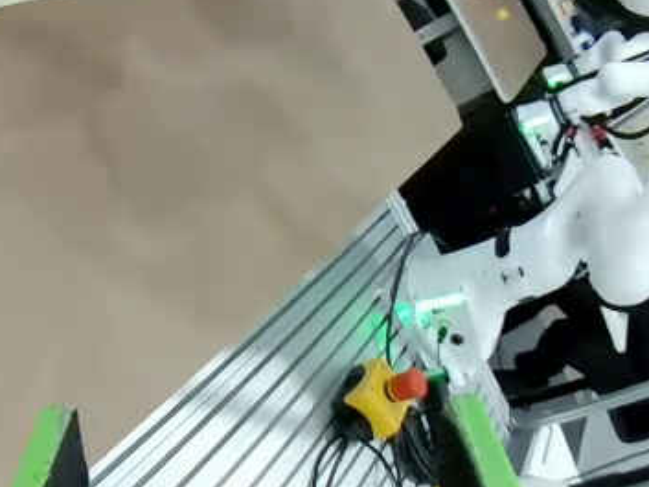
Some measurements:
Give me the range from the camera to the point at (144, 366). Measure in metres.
0.438
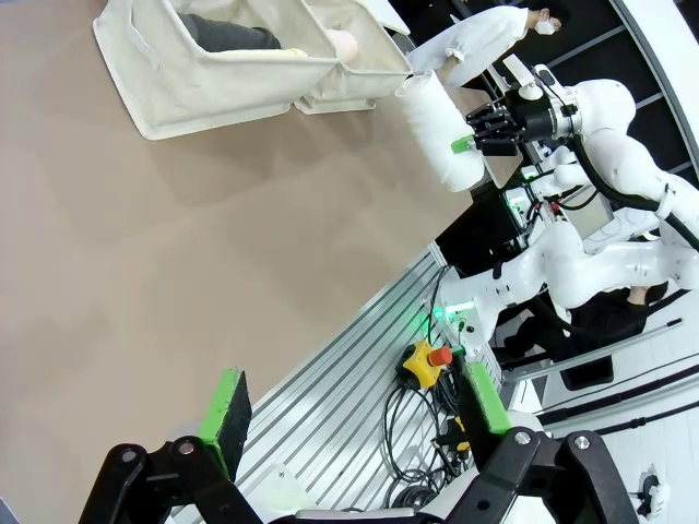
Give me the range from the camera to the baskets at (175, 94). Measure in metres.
0.359
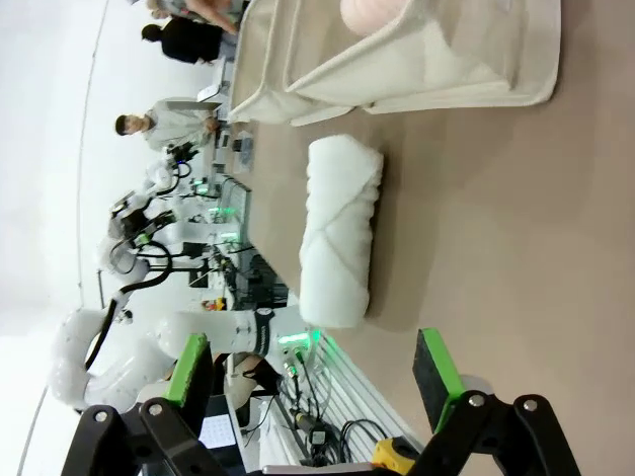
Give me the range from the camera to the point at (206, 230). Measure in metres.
1.901
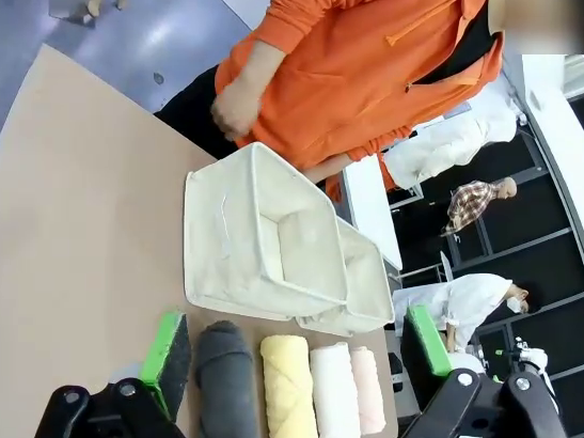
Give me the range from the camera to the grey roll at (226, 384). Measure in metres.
0.456
